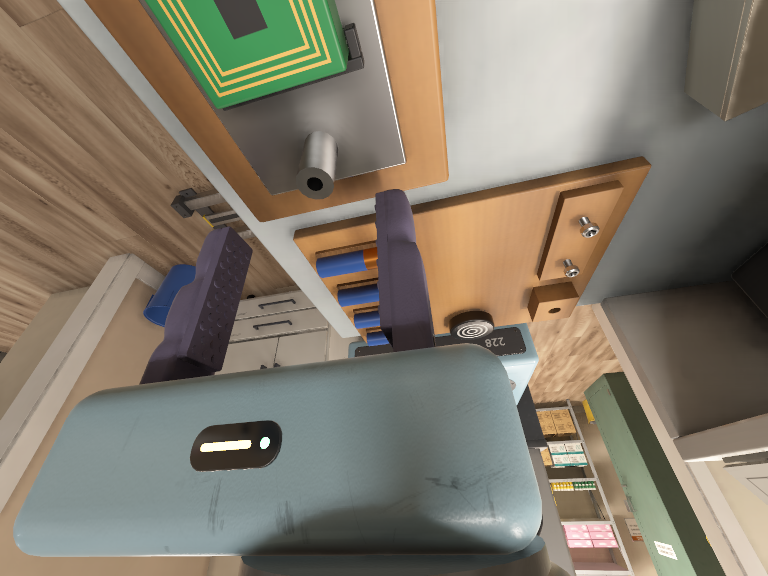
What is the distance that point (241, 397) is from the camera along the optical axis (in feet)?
0.203

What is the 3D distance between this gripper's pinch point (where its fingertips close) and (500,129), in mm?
86

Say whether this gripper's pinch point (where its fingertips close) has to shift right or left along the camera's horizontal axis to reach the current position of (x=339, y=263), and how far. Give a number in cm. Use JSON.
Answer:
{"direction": "left", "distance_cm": 2.8}

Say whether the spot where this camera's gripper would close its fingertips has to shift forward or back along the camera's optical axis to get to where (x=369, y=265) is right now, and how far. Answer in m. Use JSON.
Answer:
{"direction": "forward", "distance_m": 0.082}

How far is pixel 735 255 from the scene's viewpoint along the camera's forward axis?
23.6 centimetres

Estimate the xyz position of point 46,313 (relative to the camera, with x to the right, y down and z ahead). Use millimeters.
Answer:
(-1840, 139, 1615)

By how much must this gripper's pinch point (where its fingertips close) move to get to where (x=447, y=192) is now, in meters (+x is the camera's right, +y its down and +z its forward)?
(0.041, -0.027, 0.065)

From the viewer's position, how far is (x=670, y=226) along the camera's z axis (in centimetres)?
20.8

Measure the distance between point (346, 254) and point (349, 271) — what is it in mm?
12

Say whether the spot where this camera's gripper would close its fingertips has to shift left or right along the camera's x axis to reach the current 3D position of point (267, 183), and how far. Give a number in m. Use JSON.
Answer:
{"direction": "left", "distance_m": 0.046}

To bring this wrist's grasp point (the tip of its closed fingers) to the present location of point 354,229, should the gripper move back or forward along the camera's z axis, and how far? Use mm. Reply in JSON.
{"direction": "forward", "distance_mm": 74}

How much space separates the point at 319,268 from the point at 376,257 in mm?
40

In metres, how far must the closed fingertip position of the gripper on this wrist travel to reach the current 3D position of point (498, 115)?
0.084

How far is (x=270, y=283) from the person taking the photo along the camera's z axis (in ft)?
5.538

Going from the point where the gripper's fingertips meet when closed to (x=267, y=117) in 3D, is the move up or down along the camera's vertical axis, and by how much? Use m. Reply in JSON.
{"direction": "up", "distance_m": 0.028}

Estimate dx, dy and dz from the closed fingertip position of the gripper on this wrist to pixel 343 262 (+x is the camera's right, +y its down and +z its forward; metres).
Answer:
(-0.025, 0.014, 0.083)

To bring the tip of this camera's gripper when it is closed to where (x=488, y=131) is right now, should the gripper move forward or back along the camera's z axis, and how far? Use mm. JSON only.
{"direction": "forward", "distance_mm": 35}

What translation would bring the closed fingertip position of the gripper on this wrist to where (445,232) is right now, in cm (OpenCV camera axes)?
(4.2, -0.6, 7.8)

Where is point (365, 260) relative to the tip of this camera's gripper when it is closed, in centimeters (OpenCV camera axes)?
(-1.0, 1.2, 8.0)

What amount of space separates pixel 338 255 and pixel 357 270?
17 millimetres
